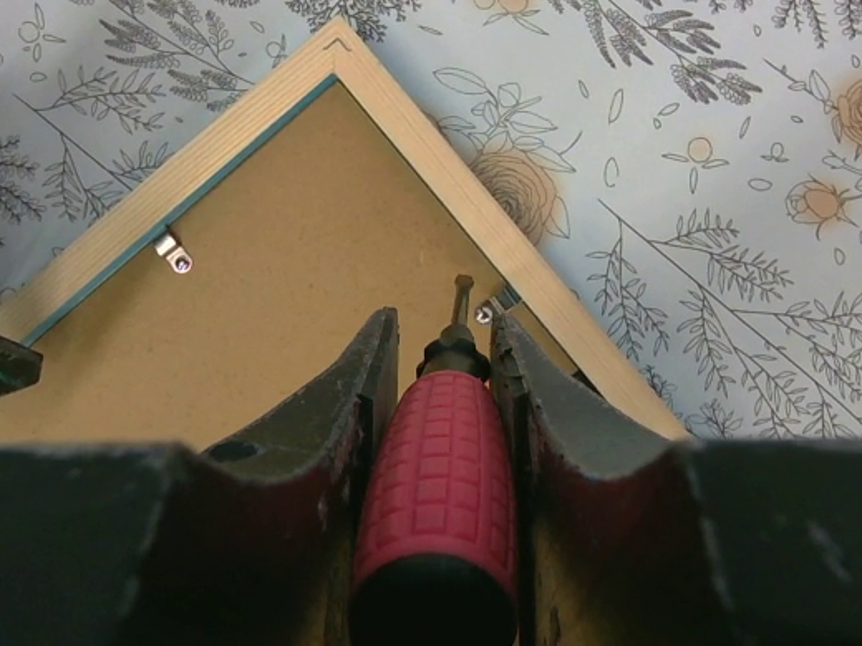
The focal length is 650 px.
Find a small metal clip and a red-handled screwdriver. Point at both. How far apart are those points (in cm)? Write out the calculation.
Small metal clip: at (166, 247), depth ≈ 23.9 cm
Red-handled screwdriver: at (435, 564), depth ≈ 8.0 cm
Gap in the image plane ≈ 11.1 cm
Depth gap = 23.9 - 8.0 = 15.9 cm
Distance = √(gap in the image plane² + depth gap²) = √(11.1² + 15.9²) = 19.4 cm
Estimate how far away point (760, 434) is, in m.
0.242
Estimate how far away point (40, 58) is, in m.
0.250
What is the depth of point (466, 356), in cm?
14.2
